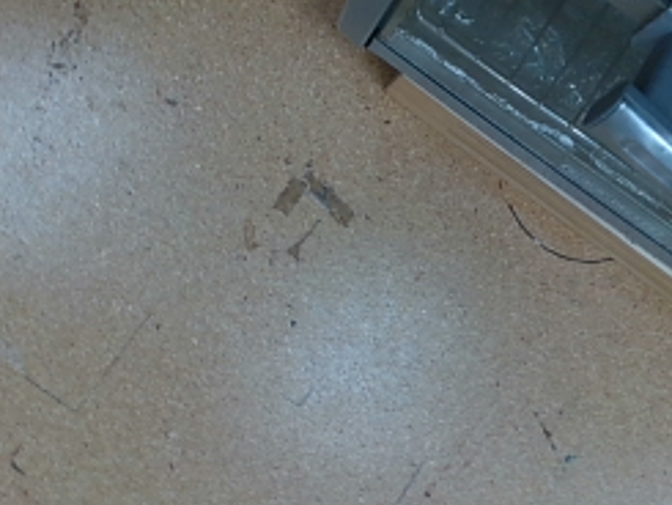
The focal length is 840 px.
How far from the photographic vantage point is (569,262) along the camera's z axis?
1.732 feet

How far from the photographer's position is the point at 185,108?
1.636 feet

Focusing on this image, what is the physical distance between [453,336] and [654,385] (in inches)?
5.29

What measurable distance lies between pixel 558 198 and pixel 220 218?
19.9 cm

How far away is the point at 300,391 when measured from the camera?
0.516m

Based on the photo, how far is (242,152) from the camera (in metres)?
0.504

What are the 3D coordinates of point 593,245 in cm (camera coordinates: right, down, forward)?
(16.2, -0.4, 52.7)

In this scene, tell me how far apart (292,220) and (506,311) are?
0.146m

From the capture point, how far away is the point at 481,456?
0.530m

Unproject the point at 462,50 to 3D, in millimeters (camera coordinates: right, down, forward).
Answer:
(64, -102, 424)

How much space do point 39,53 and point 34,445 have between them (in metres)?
0.230

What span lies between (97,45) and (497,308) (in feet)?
0.946

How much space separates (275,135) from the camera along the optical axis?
1.657ft

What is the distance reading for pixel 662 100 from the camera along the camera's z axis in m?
0.269

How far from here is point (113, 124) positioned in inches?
19.49

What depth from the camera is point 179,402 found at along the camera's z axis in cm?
50.9

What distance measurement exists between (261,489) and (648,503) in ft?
0.815

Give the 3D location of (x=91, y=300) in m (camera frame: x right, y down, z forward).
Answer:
(-0.145, 0.028, 0.500)
